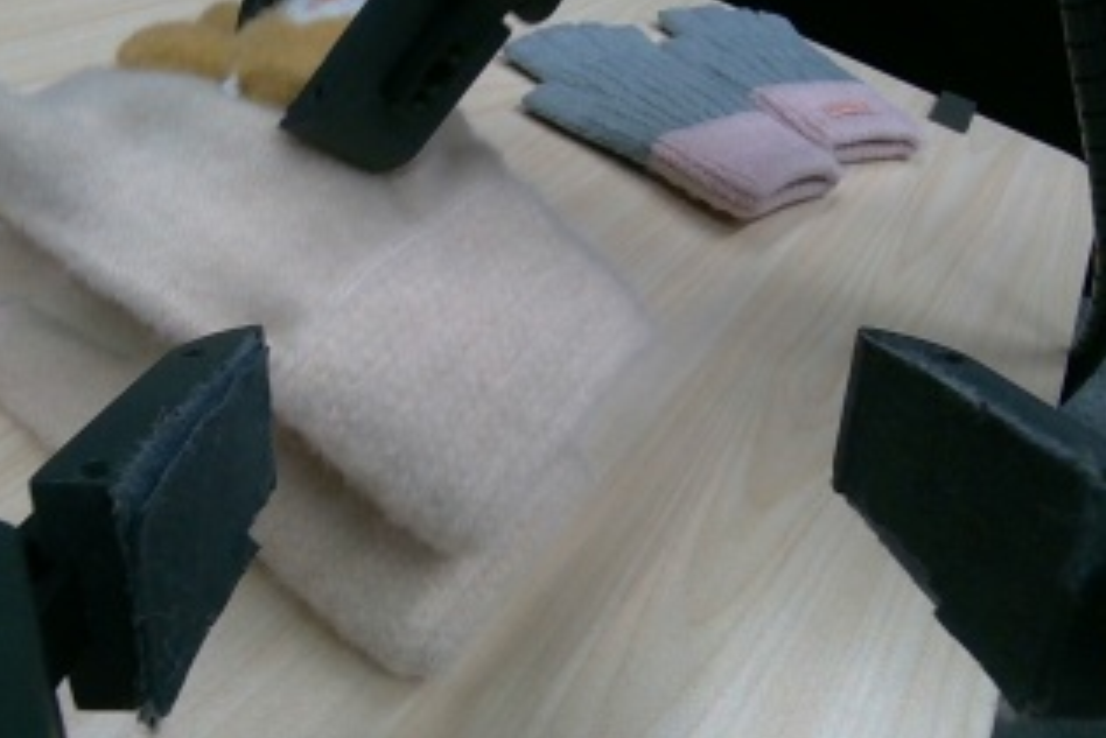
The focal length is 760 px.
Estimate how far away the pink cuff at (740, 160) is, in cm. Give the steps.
True span ≈ 5.9 cm
Edge pixels: (686, 130), (809, 198)
Apparent span = √((809 − 686)² + (198 − 130)²) = 141 px
Depth = focal length × true span ÷ apparent span = 760 × 5.9 ÷ 141 = 31.8 cm
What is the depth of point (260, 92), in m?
0.143
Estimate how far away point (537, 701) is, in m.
0.162
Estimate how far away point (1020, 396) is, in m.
0.077
